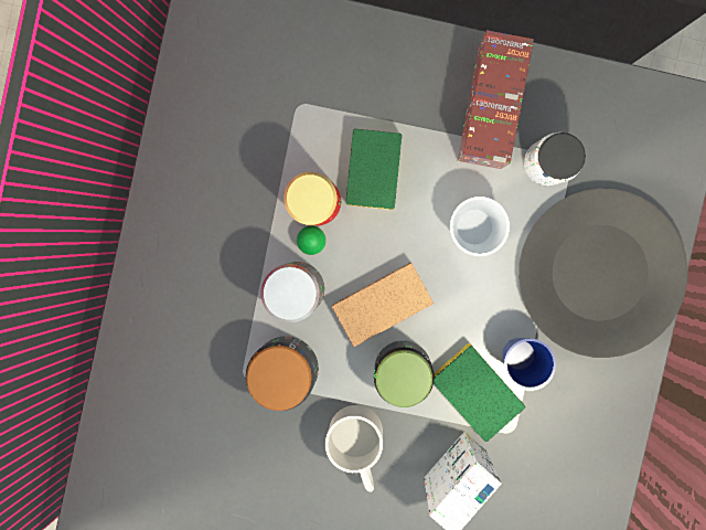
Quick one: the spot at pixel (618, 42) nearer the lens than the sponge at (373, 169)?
No.
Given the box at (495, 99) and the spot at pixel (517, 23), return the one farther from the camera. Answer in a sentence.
The spot at pixel (517, 23) is deeper.
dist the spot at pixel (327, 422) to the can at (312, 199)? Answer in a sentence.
I'd say 33 cm.
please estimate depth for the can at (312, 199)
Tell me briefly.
118 cm, roughly.
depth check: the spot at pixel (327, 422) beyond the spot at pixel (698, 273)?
No.
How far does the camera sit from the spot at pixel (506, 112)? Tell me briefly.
Around 119 cm.
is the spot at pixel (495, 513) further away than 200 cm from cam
No.
